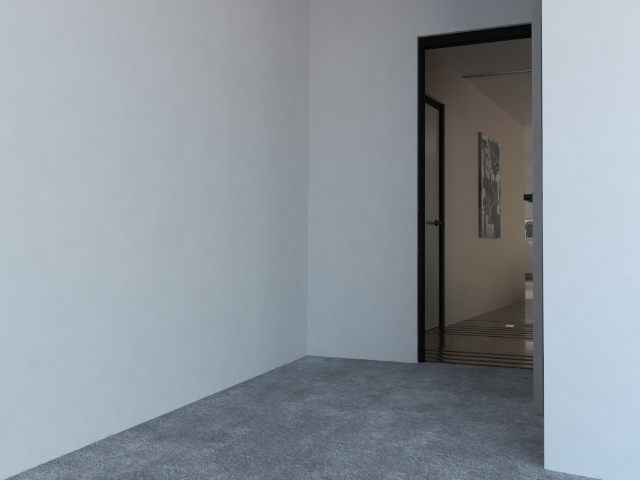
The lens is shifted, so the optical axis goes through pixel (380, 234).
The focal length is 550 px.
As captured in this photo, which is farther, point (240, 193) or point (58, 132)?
point (240, 193)

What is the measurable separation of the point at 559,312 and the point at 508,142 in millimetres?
5711

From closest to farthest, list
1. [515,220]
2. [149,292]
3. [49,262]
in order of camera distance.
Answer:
1. [49,262]
2. [149,292]
3. [515,220]

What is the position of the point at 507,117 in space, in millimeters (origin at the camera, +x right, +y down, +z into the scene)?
(1655, -1523, 7172)

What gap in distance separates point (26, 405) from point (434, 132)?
397 cm

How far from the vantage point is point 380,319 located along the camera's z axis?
3568 millimetres

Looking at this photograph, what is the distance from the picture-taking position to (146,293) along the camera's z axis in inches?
90.6

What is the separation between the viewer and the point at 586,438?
5.75 feet

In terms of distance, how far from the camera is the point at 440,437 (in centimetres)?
212

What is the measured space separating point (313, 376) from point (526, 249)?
10.9 meters

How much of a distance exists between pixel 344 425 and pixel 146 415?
833 millimetres

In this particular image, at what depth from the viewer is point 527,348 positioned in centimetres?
402

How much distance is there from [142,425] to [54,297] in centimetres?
68

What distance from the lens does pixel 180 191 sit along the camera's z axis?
2513mm

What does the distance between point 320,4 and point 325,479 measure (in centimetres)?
312

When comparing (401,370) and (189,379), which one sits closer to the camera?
(189,379)

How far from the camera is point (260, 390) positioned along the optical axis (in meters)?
2.79

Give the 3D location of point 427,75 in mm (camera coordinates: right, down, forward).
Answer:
(412, -1398, 4828)

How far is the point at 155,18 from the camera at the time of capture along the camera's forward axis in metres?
2.37

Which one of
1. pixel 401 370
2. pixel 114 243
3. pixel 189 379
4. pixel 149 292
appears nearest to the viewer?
pixel 114 243

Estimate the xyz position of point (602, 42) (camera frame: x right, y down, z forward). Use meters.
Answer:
(0.71, -0.62, 1.76)

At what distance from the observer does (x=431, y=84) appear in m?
4.91

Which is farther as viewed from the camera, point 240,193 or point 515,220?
point 515,220
